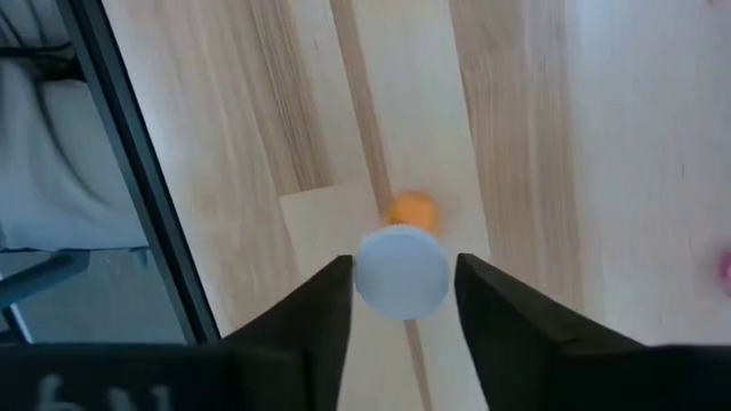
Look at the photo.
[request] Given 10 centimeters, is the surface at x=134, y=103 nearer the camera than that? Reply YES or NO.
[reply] NO.
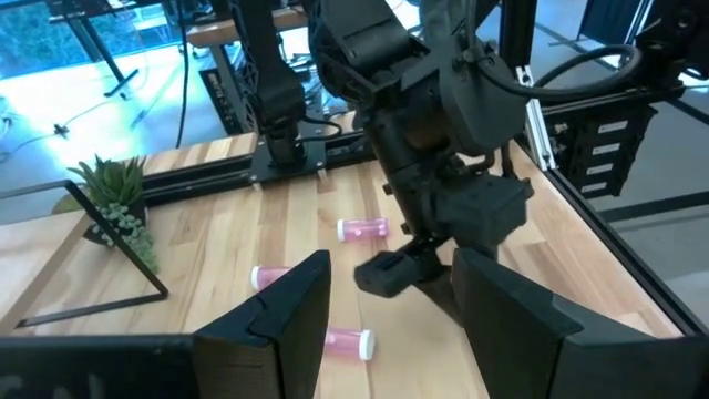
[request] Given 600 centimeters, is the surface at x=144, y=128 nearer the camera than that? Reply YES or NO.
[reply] YES.
